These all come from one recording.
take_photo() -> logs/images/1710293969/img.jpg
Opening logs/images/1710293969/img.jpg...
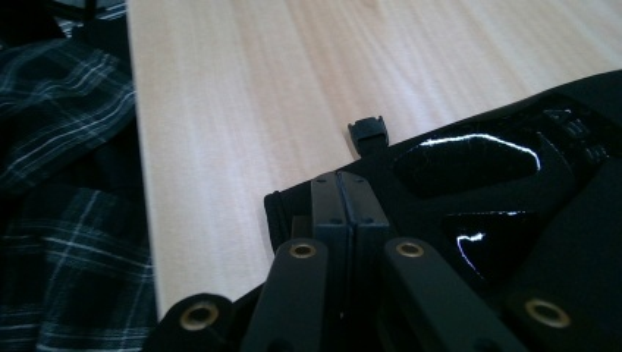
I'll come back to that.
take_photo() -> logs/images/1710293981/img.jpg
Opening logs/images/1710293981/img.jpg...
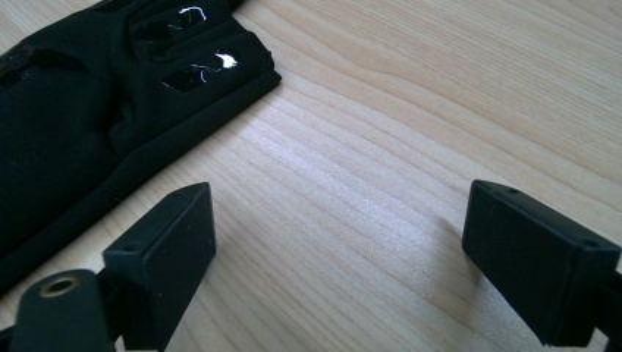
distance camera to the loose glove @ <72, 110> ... 11.4 cm
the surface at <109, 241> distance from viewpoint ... 10.3 cm
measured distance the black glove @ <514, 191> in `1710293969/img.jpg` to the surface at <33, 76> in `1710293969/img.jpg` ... 31.7 cm
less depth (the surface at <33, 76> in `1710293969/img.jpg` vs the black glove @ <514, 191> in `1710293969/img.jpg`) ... The black glove @ <514, 191> in `1710293969/img.jpg`
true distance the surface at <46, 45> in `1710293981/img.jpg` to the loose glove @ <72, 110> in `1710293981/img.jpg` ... 2.6 cm
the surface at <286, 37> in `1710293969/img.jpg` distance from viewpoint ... 14.8 cm
